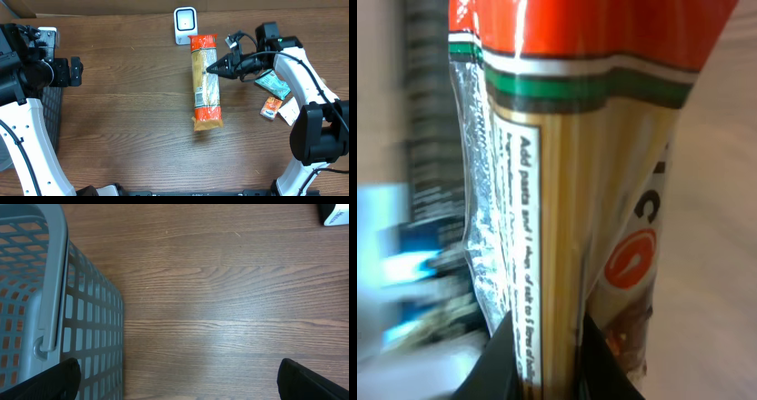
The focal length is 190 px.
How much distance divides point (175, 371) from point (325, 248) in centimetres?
43.4

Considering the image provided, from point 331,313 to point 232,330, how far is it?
0.210 meters

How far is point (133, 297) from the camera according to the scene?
453mm

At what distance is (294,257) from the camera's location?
41.9cm

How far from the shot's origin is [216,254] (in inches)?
17.51

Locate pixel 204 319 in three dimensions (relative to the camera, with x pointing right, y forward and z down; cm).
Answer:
(6.7, 42.1, 3.9)

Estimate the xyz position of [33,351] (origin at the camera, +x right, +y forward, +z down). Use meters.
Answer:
(-0.320, 0.422, 0.112)

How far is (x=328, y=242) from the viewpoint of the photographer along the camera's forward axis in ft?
1.363

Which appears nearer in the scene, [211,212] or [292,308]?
[292,308]

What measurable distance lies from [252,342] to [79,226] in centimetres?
53.1

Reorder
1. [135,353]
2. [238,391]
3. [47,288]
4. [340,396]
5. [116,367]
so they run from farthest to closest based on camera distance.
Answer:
1. [135,353]
2. [238,391]
3. [116,367]
4. [47,288]
5. [340,396]

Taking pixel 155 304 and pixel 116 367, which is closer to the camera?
pixel 116 367

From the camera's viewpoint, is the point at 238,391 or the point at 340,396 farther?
the point at 238,391

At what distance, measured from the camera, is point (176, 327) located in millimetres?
426

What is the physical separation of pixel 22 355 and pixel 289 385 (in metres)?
0.531

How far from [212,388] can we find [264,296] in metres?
0.229

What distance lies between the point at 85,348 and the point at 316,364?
432mm

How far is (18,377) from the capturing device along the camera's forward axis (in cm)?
41.2

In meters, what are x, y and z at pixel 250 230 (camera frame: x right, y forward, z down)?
(0.182, 0.445, -0.172)

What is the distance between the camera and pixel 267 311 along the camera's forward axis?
40.5 cm

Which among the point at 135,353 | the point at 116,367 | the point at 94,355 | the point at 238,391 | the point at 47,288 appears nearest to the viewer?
the point at 47,288

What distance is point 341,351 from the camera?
14.66 inches

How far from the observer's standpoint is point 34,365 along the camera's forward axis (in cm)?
42.6
